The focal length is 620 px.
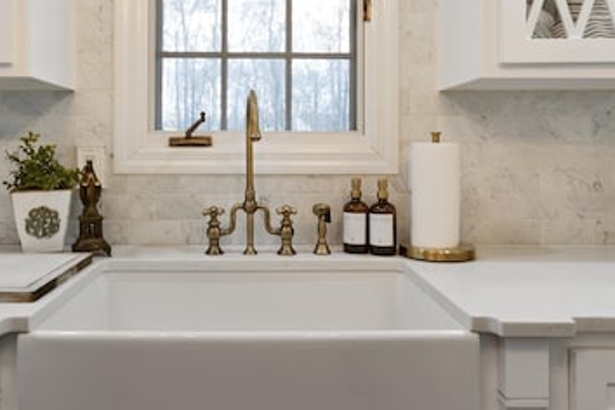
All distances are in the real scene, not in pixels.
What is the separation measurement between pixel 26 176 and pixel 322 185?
2.66ft

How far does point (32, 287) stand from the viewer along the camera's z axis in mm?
1183

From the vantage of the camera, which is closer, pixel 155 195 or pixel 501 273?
pixel 501 273

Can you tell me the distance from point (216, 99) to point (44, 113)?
0.50 m

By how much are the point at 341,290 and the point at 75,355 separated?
0.77m

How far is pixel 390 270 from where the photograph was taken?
5.38ft

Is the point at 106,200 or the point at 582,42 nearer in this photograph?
the point at 582,42

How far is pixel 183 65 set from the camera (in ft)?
6.01

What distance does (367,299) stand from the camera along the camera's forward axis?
5.40 feet

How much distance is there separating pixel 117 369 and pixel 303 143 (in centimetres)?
94

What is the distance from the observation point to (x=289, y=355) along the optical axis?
1.07 m

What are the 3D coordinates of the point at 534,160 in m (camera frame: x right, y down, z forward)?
(0.65, -0.13, 1.85)

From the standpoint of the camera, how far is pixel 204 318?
5.39 feet

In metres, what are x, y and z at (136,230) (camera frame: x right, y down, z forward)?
(-0.50, 0.07, 1.77)

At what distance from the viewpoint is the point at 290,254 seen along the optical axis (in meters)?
1.69

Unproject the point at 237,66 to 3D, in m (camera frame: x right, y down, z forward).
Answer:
(-0.22, -0.42, 1.86)

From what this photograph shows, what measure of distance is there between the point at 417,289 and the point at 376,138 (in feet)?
1.61

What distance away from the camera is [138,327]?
1.61m

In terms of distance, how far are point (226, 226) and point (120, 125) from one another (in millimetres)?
420

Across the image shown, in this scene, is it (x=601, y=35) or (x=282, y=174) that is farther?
(x=282, y=174)

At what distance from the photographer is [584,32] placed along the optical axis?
1.47 metres
